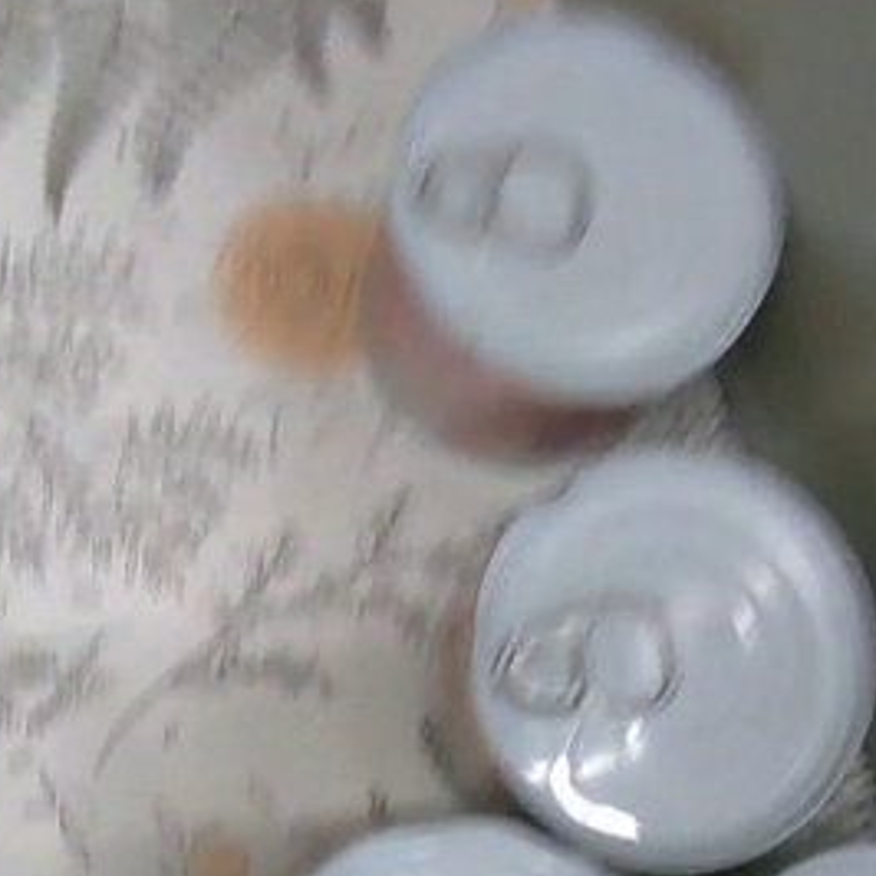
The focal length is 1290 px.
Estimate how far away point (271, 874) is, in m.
0.267
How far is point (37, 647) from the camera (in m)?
0.264
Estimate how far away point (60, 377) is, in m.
0.273
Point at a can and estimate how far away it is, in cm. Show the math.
Position in the image: (584, 219)
Opposite edges: (521, 459), (636, 20)
Apparent span = sqrt((636 - 521)^2 + (459 - 20)^2) = 454 px
Real span ≈ 9.0 cm
Depth = focal length * real span / apparent span = 1290 * 9.0 / 454 = 25.6 cm
